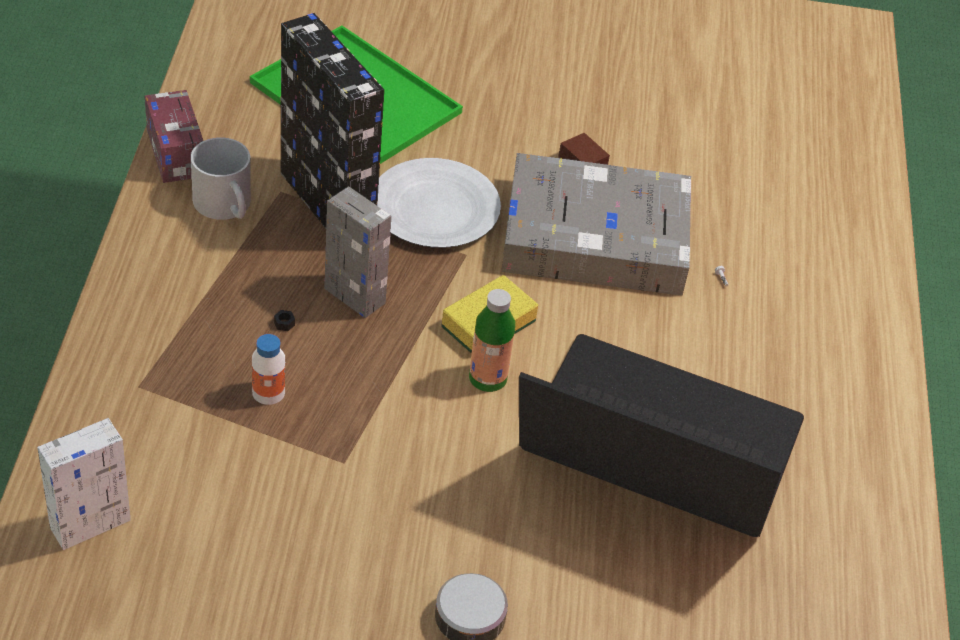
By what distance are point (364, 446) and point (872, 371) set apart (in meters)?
0.723

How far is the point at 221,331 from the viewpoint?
91.62 inches

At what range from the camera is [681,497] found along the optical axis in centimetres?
215.3

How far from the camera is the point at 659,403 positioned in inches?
90.24

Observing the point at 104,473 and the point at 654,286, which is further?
the point at 654,286

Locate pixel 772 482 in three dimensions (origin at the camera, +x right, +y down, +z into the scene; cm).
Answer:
(34.4, 19.1, 200.9)

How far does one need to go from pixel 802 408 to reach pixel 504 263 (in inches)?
18.33

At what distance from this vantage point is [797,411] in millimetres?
2304

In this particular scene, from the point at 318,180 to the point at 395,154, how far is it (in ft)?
0.665

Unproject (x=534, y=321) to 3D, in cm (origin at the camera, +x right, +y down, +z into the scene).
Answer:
(7.6, 0.2, 238.9)

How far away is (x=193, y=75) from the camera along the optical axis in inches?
106.06

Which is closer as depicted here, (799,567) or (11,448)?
(799,567)

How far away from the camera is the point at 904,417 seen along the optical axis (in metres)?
2.330

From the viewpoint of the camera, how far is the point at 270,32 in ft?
9.140

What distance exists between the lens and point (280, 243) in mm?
2453

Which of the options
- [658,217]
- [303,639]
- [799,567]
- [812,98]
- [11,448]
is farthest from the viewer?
[11,448]

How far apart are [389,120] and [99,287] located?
1.811 feet
